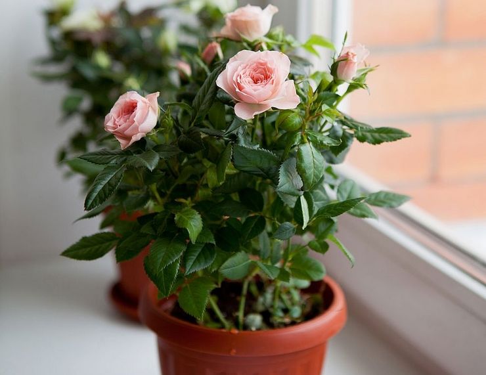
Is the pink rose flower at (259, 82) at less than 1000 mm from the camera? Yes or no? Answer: yes
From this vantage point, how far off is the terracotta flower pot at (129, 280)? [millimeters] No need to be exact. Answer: 900
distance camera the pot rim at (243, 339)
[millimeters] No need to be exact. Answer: 643
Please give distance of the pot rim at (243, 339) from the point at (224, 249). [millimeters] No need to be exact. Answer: 61
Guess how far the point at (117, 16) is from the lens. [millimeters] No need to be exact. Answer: 1004
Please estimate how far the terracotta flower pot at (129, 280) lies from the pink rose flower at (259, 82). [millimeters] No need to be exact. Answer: 364
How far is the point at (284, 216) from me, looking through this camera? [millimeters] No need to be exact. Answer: 661
